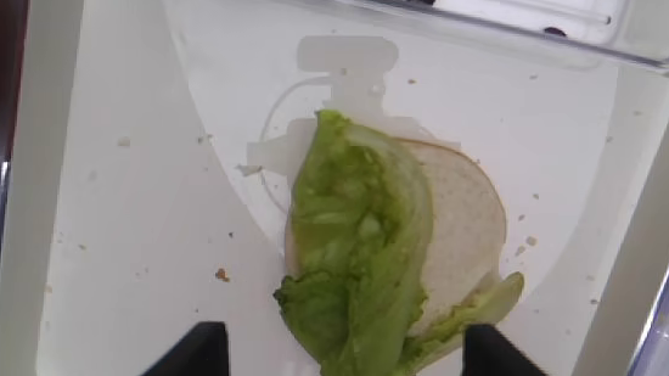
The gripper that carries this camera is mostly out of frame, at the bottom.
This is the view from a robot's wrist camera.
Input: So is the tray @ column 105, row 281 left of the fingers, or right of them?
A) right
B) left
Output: B
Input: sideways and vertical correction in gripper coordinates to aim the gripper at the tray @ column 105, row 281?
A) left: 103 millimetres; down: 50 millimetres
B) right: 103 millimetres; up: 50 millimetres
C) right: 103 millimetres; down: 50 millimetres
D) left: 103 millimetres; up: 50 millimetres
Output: A
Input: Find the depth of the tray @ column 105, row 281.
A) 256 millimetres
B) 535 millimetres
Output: A
